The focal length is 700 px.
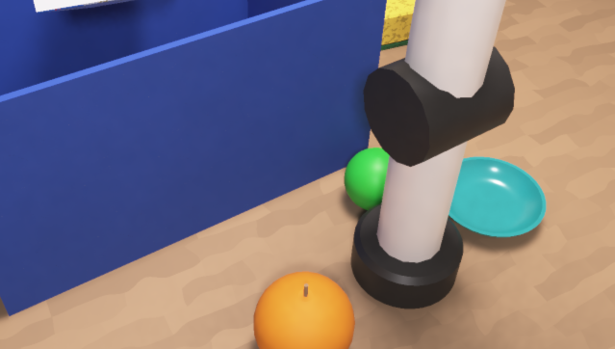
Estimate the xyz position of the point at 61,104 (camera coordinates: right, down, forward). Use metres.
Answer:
(-0.138, -0.039, 0.394)

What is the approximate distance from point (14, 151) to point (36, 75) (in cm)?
22.2

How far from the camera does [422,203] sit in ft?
1.433

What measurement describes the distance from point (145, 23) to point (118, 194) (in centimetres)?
22.0

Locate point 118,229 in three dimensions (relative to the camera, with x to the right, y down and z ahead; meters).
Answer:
(-0.129, 0.038, 0.484)

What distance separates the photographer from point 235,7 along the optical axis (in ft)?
2.194

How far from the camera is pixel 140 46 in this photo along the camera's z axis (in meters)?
0.637

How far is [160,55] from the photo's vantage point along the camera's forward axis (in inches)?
16.17

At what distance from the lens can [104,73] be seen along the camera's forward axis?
15.64 inches

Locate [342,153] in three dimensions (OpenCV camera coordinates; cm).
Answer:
(2.8, -1.7, 57.4)

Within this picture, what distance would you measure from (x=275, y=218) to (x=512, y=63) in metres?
0.316

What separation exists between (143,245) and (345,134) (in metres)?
0.178

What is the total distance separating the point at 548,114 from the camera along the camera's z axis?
0.649 metres

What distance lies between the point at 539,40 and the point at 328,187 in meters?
0.319

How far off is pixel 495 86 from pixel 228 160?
201 mm

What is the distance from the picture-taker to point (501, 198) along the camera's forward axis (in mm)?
566

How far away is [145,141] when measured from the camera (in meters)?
0.447

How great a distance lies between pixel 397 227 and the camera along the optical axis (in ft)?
1.505
